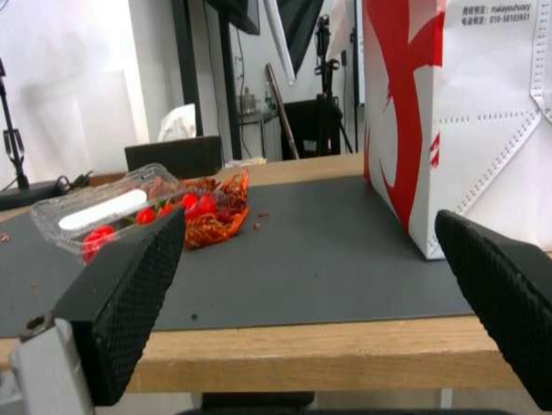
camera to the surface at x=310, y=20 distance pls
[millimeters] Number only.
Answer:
1339
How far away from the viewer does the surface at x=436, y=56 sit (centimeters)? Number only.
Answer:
23.8
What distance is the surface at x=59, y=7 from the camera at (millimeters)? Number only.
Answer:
836
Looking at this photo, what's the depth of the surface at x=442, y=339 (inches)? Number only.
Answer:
7.3
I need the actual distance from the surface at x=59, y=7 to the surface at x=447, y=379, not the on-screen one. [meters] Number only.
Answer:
1.079
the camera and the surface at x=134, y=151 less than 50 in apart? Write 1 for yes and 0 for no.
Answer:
1
